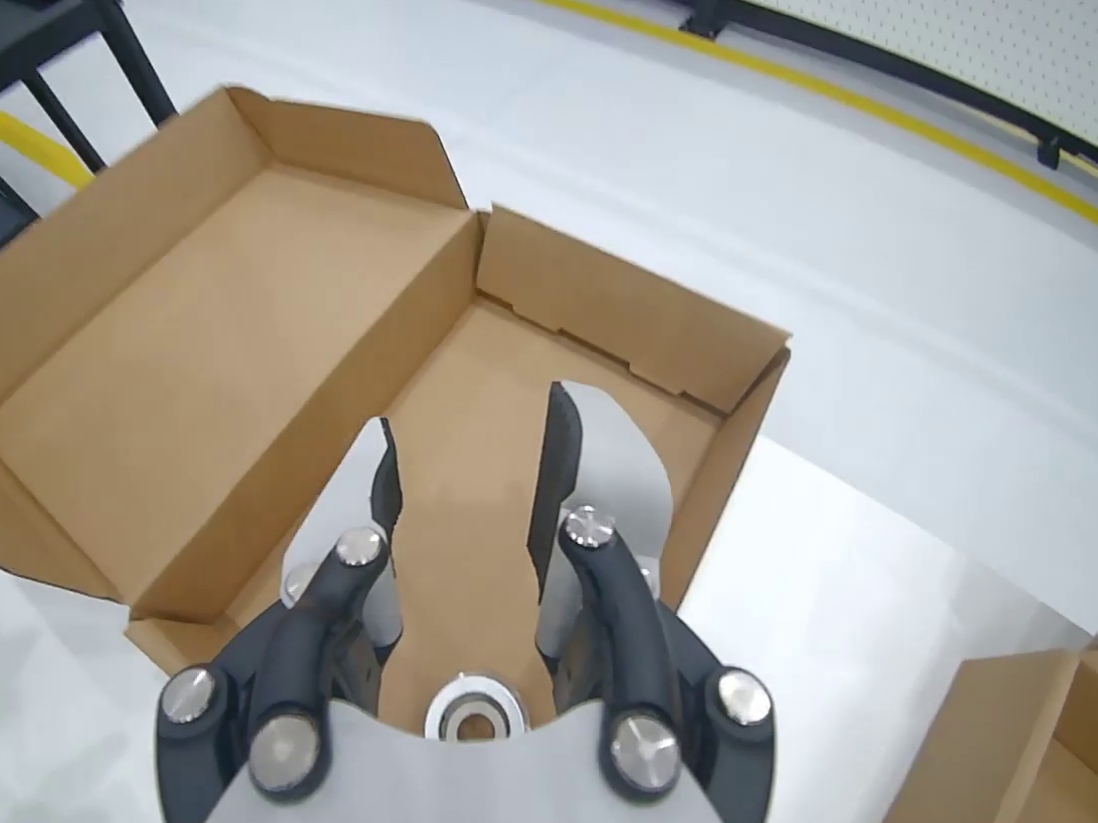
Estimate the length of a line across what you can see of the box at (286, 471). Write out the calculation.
Real size ≈ 30.6 cm
Endpoints: (171, 670), (456, 179)
Apparent size = sqrt((456 - 171)^2 + (670 - 179)^2) = 568 px
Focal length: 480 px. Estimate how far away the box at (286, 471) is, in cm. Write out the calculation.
Depth = focal length * real size / apparent size = 480 * 30.6 / 568 = 25.9 cm
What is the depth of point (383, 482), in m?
0.10
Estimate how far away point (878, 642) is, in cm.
26.0
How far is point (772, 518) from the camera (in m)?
0.29
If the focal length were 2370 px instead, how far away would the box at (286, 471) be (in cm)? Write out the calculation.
Depth = focal length * real size / apparent size = 2370 * 30.6 / 568 = 127.7 cm
